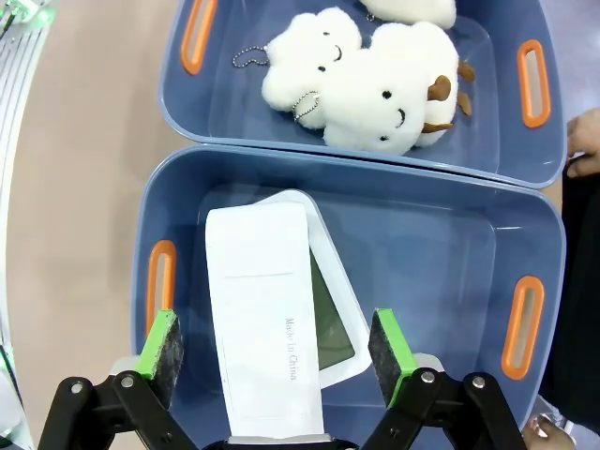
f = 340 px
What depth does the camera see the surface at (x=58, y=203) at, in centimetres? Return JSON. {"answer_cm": 27.9}
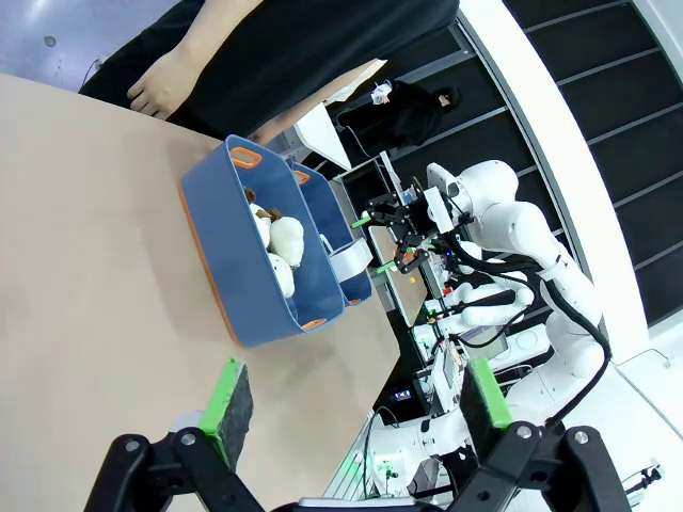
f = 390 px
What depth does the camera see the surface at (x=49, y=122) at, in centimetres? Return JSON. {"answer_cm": 30.3}
